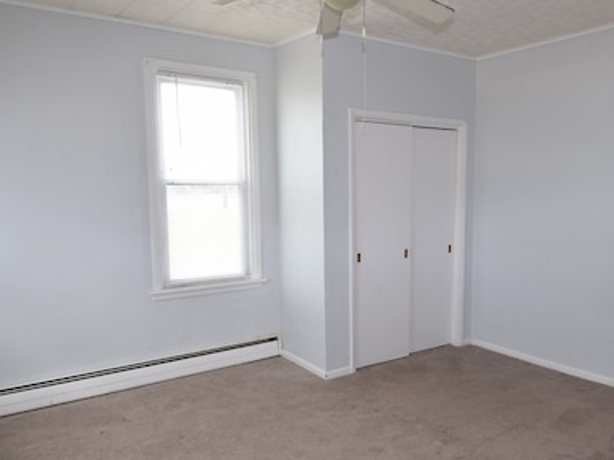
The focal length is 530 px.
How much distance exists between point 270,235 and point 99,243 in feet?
4.26

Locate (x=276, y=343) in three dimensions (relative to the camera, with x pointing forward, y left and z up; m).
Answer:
(4.47, 0.24, -0.96)

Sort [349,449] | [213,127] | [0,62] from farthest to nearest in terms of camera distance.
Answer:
1. [213,127]
2. [0,62]
3. [349,449]

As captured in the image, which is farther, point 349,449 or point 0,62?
point 0,62

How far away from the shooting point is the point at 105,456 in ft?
9.64

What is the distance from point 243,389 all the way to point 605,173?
299 cm

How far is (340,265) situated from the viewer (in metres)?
3.99

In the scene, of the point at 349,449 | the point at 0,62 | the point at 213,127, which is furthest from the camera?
the point at 213,127

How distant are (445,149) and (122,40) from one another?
102 inches

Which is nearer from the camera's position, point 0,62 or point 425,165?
point 0,62

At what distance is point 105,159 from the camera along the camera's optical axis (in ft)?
12.3

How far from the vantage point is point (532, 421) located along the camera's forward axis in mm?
3122

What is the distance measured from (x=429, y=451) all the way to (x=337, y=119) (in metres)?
2.31

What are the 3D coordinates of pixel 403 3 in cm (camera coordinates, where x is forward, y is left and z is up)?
(253, -47, 107)

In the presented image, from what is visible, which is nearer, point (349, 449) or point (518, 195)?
point (349, 449)

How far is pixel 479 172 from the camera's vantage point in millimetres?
4553

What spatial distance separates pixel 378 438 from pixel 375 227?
1.70 metres

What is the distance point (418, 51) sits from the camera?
13.7ft

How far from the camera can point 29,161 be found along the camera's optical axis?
11.5 ft

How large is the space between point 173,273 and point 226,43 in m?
1.77

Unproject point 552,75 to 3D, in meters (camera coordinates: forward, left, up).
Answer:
(3.91, -1.87, 1.17)

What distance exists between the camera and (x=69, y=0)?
11.1 ft

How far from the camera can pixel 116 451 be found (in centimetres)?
298
